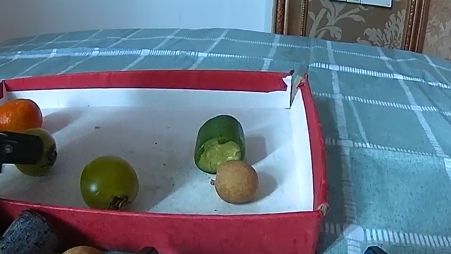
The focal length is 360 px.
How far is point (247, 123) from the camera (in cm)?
29.7
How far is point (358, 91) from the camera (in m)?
0.388
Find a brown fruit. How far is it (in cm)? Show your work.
Position in the image: (235, 181)
Edge pixels: (213, 182), (257, 182)
Span in the image = 257 - 213 = 44 px
Actual span ~ 2.6 cm
Depth = focal length * actual span / span in the image = 360 * 2.6 / 44 = 21.3 cm
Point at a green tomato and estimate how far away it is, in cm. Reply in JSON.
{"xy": [108, 179], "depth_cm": 18.2}
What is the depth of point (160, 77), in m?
0.313
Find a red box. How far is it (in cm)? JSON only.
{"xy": [150, 115], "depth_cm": 30.4}
